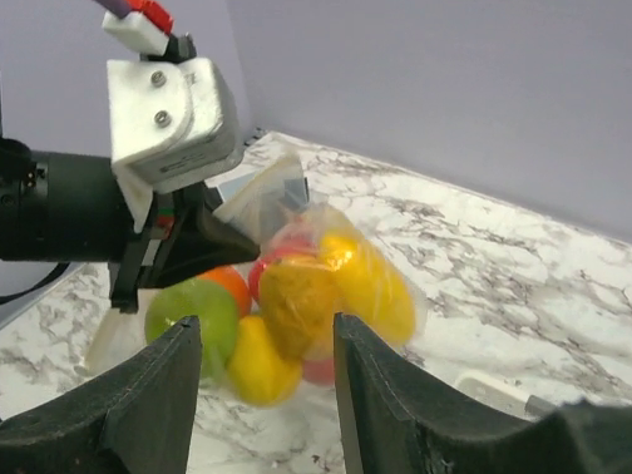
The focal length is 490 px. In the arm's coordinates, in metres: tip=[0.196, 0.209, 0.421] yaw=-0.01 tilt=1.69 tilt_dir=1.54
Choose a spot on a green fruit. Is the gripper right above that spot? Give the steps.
Green fruit: pixel (202, 297)
Going straight down, the gripper lands: below the picture
Gap right in the picture ~ -0.075 m
Gap up in the picture ~ 0.142 m
Picture right, in the arm's axes = (cos(yaw), sin(yaw)) = (cos(-0.01), sin(-0.01)) = (1.000, -0.010)
Picture up, in the arm's axes = (-sin(yaw), cos(yaw)) = (0.010, 1.000)
Move = gap right * picture right + gap up * picture up = -0.075 * (1.000, -0.010) + 0.142 * (0.010, 1.000) = (-0.074, 0.143) m
Target = tip + move = (0.196, 0.209) + (-0.074, 0.143) = (0.122, 0.352) m
Length of the move = sqrt((-0.074)**2 + 0.143**2) = 0.161 m
Lined up (within 0.02 m)? 0.161 >= 0.02, so no
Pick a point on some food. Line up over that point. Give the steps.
Food: pixel (263, 378)
Going straight down, the gripper lands: below the picture
Gap right in the picture ~ -0.044 m
Gap up in the picture ~ 0.121 m
Picture right, in the arm's axes = (cos(yaw), sin(yaw)) = (cos(-0.01), sin(-0.01)) = (1.000, -0.010)
Picture up, in the arm's axes = (-sin(yaw), cos(yaw)) = (0.010, 1.000)
Move = gap right * picture right + gap up * picture up = -0.044 * (1.000, -0.010) + 0.121 * (0.010, 1.000) = (-0.043, 0.121) m
Target = tip + move = (0.196, 0.209) + (-0.043, 0.121) = (0.153, 0.330) m
Length of the move = sqrt((-0.043)**2 + 0.121**2) = 0.128 m
Lined up already (within 0.02 m)? 0.128 >= 0.02, so no
